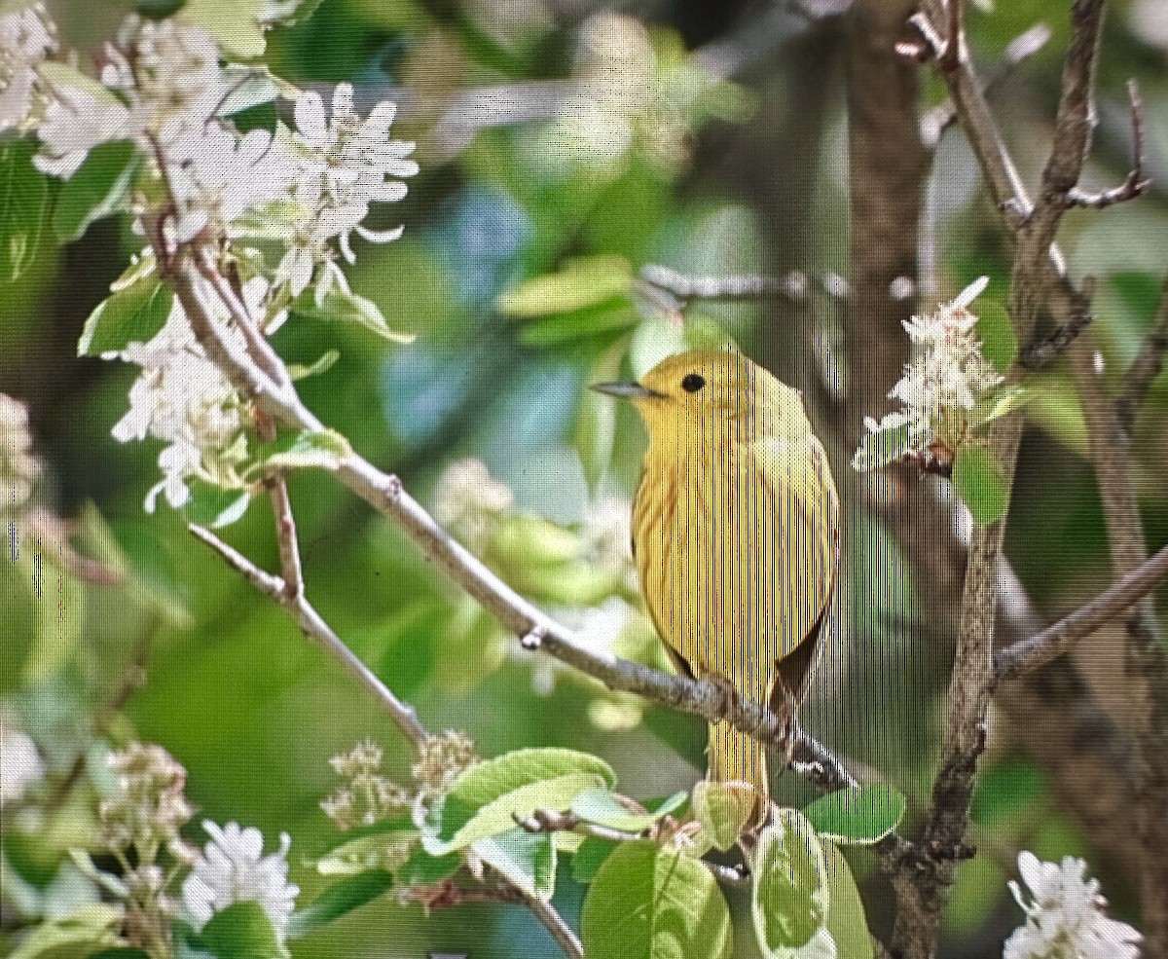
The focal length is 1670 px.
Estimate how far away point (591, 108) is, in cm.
40.4
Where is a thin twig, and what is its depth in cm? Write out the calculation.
Location: (319, 636)
Endpoints: (193, 524), (428, 738)
Span in the image = sqrt((428 - 193)**2 + (738 - 524)**2) = 318 px
Physical span ~ 7.7 cm
Distance from the camera = focal length * physical span / span in the image = 1670 * 7.7 / 318 = 40.4 cm
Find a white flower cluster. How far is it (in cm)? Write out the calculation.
Location: (217, 210)
Endpoints: (189, 24), (241, 487)
Span in the image = sqrt((241 - 189)**2 + (487 - 24)**2) = 466 px
Physical span ~ 11.2 cm
Distance from the camera = focal length * physical span / span in the image = 1670 * 11.2 / 466 = 40.1 cm
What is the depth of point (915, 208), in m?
0.398
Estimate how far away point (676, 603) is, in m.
0.393
